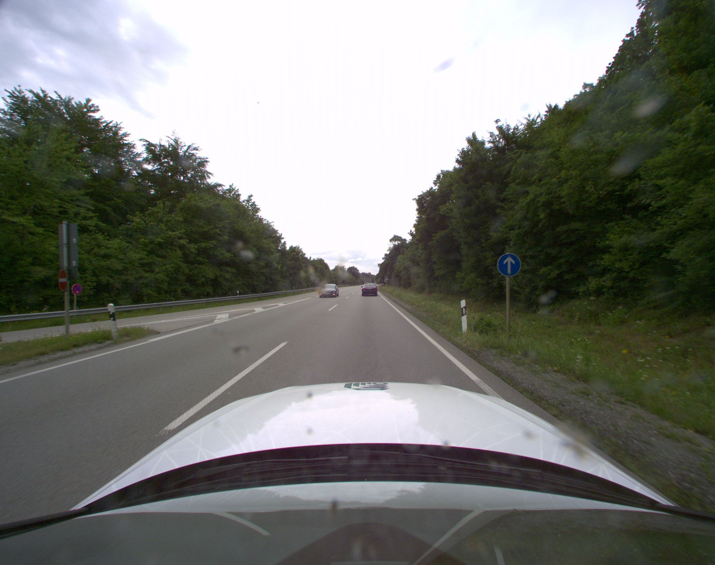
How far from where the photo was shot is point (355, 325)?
9604 millimetres

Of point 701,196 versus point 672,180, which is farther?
point 672,180

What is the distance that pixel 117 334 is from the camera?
7.70 m

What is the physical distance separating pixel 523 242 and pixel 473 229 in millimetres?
3250

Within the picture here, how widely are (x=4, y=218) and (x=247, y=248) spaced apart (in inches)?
739

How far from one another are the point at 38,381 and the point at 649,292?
12913 mm

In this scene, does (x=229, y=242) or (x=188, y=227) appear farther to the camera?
(x=229, y=242)

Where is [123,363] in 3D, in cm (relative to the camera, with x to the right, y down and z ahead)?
(-473, 161, 530)

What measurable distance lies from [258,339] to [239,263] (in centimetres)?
2555

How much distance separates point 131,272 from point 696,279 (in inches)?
1096

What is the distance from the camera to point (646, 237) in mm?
6386

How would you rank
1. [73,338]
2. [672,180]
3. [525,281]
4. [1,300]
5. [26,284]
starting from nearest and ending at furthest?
1. [672,180]
2. [73,338]
3. [525,281]
4. [1,300]
5. [26,284]

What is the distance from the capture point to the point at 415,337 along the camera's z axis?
7.18 m

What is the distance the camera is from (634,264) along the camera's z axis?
6667mm

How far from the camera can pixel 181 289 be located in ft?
78.3

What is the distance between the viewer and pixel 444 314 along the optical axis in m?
10.9

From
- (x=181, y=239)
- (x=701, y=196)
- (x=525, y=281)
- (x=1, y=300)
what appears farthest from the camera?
(x=181, y=239)

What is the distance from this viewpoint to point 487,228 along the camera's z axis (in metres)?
13.0

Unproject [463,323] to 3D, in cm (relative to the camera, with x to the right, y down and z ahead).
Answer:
(289, 122, 769)

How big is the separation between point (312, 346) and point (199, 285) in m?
24.0

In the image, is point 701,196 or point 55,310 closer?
point 701,196

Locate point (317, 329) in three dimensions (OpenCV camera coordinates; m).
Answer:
(-1.50, 1.60, 8.86)

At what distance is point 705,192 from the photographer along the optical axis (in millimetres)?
5144
